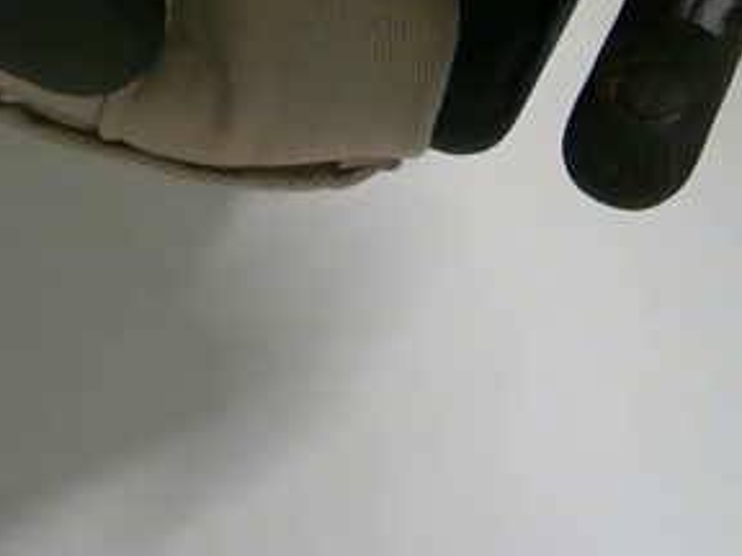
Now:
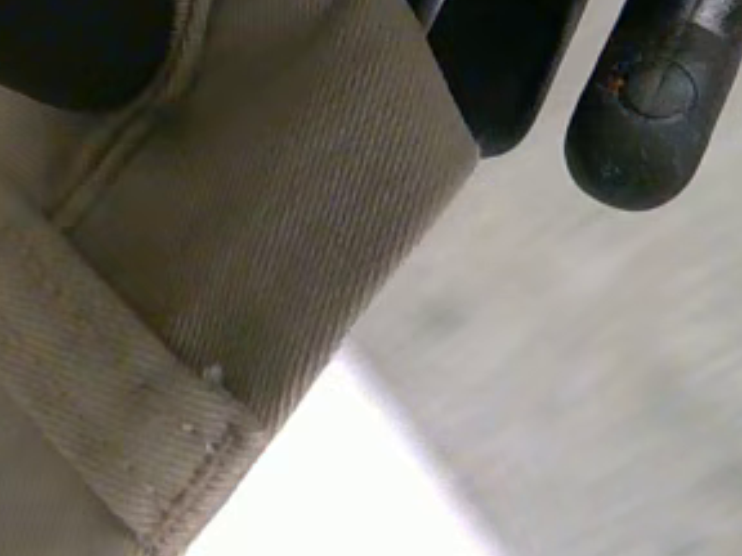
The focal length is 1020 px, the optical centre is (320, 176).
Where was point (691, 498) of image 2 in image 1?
out of view
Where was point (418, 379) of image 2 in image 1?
out of view
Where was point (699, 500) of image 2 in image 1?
out of view
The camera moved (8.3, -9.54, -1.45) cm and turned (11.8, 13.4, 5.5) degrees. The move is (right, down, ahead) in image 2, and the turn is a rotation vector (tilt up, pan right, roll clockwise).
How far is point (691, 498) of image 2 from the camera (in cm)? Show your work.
Match in image 1: out of view, so can't triangulate
Estimated depth ≈ 60.7 cm
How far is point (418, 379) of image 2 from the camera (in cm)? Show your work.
Match in image 1: out of view, so can't triangulate
Estimated depth ≈ 67.4 cm
